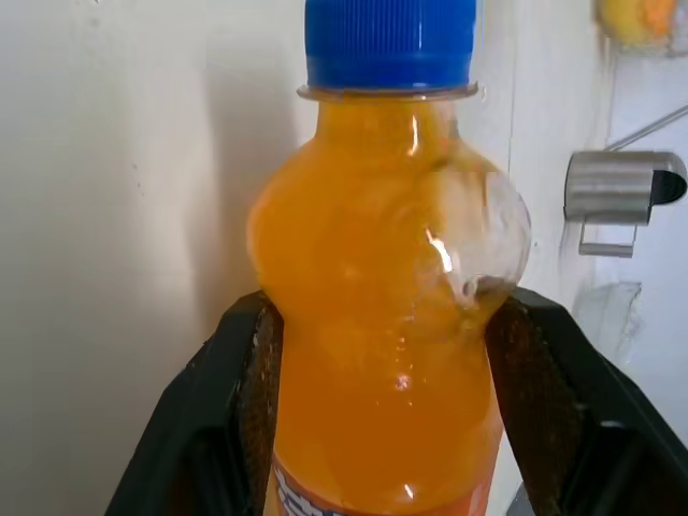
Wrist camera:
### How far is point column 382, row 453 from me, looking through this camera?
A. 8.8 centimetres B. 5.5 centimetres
A. 8.8 centimetres

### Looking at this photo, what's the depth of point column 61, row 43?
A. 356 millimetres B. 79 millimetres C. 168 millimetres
B. 79 millimetres

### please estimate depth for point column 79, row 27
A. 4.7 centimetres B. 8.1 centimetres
B. 8.1 centimetres

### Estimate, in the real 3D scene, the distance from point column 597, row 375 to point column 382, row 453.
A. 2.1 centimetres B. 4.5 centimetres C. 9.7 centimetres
B. 4.5 centimetres

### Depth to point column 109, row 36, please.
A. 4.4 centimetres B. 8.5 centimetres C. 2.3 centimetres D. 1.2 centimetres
B. 8.5 centimetres

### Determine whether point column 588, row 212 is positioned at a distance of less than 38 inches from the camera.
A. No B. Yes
B. Yes

